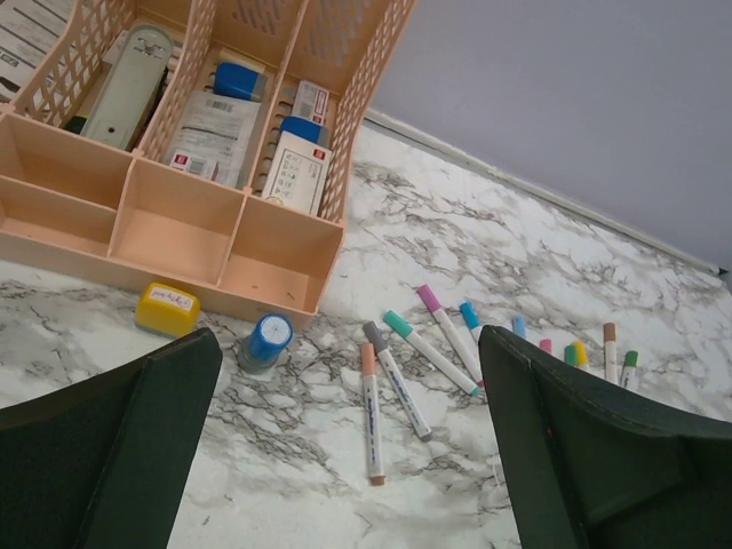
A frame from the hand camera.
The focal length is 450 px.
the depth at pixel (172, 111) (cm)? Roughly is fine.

about 40 centimetres

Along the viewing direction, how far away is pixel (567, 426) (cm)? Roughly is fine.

about 9 centimetres

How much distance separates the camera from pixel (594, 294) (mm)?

about 630 millimetres

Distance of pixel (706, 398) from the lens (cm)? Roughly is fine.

about 63 centimetres

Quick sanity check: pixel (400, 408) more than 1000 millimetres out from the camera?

no

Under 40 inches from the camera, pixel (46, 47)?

yes

